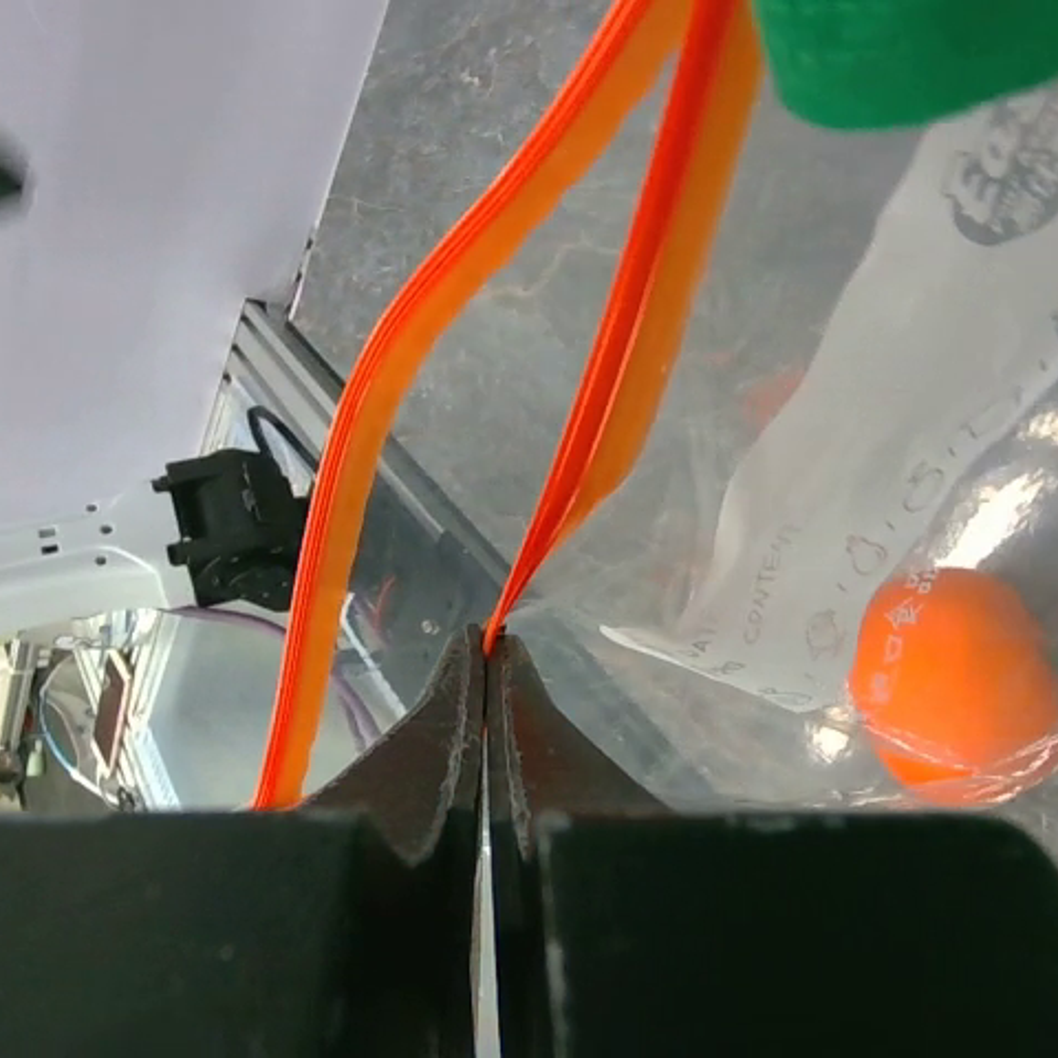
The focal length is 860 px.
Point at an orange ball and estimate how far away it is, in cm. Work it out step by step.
Pixel: (953, 684)
Opposite edges: (913, 576), (998, 798)
Size in pixels = √((998 − 913)² + (798 − 576)²) = 238 px
True size ≈ 8.2 cm
Distance from the camera = focal length × true size / size in pixels = 860 × 8.2 / 238 = 29.6 cm
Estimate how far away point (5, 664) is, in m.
1.29
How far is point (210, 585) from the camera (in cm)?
49.4
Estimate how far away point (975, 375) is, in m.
0.31
